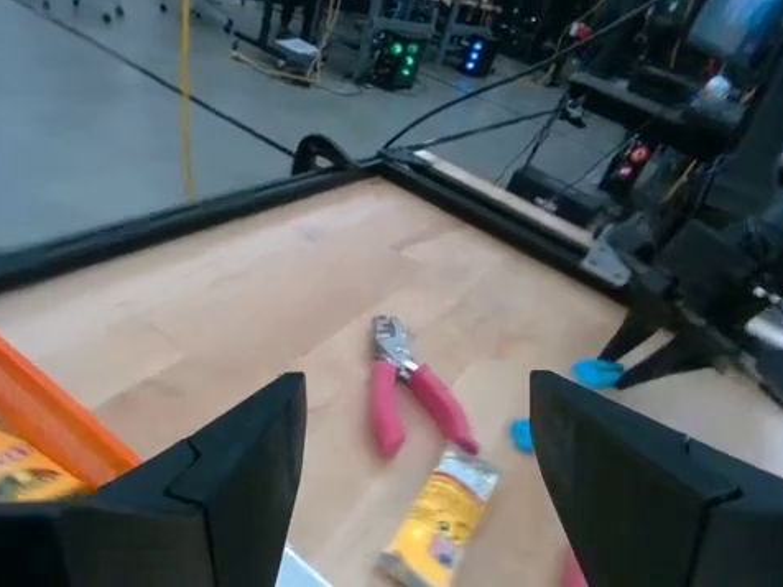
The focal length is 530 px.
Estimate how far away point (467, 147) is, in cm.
390.5
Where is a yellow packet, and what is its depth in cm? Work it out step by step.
Pixel: (420, 559)
Edge pixels: (412, 507), (471, 535)
Apparent size = sqrt((471 - 412)**2 + (535 - 507)**2) = 65 px
Real size ~ 3.4 cm
Distance = focal length * real size / apparent size = 530 * 3.4 / 65 = 27.7 cm
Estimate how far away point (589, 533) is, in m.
0.08
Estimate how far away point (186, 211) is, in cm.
45.6
